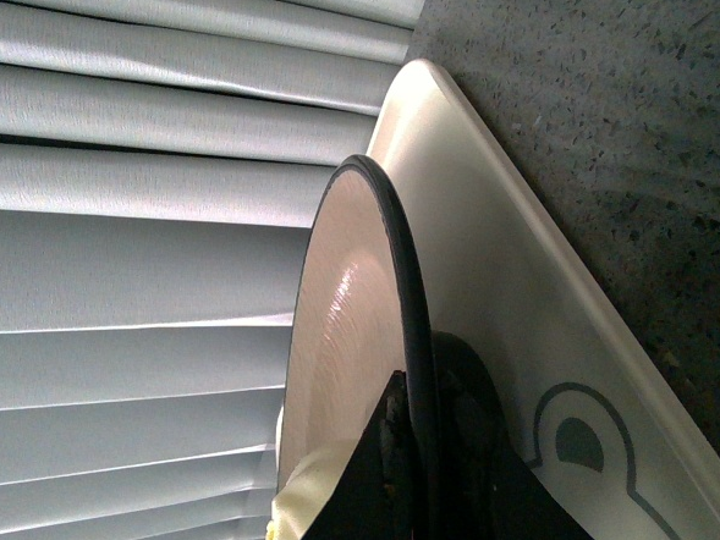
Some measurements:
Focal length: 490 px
est. distance the point at (562, 497) to the point at (701, 20) (millimetres): 118
the point at (649, 519) distance from the point at (235, 490) (millimetres): 680
the point at (562, 497) depth value (millimetres): 128
